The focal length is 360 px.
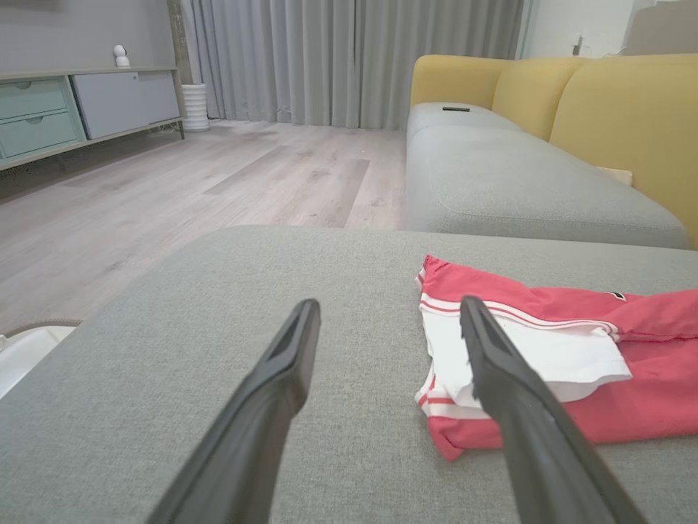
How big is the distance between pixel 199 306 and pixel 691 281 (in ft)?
1.755

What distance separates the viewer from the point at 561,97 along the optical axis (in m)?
1.453

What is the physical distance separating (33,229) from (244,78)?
9.515 feet

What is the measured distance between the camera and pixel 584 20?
1.891m

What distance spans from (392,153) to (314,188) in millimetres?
1074

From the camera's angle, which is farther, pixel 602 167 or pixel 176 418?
pixel 602 167

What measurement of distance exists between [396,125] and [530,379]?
155.97 inches

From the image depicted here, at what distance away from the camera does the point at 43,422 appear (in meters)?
0.248

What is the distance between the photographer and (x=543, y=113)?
1595 millimetres

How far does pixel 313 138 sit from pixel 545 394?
10.788 feet

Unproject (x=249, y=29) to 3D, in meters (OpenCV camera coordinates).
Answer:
(-0.935, -2.207, 3.516)

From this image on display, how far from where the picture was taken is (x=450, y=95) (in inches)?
105.96

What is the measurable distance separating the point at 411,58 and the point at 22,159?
3.080 metres

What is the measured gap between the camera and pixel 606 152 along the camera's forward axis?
41.80 inches

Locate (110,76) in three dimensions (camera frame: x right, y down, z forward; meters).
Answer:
(-1.343, -1.049, 2.132)

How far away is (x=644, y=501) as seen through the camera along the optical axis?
0.175m

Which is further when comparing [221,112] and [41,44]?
[221,112]

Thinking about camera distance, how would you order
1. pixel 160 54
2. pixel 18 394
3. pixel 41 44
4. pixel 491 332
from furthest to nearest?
1. pixel 160 54
2. pixel 41 44
3. pixel 18 394
4. pixel 491 332

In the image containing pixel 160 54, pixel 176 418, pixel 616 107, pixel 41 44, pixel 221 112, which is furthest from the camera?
pixel 221 112

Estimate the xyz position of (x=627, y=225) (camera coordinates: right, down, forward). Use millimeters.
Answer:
(552, -74, 647)

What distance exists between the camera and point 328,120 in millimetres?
3788

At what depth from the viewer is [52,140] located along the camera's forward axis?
1828mm

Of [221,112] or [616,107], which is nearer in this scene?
[616,107]
